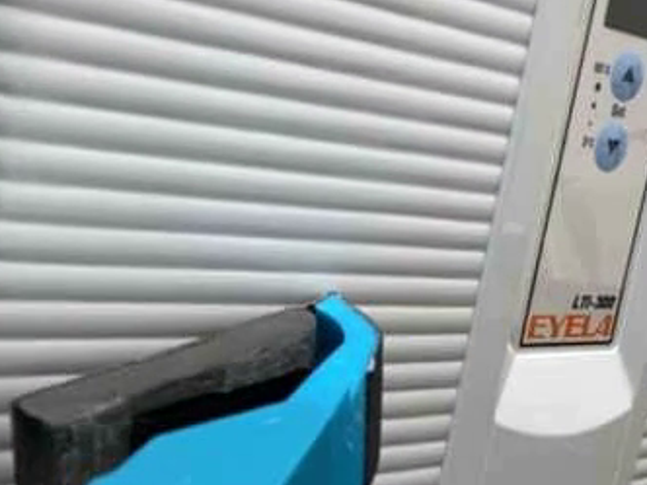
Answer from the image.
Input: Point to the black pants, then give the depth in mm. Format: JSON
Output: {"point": null, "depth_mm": null}
Input: Locate the control panel with one point. Format: JSON
Output: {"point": [618, 121]}
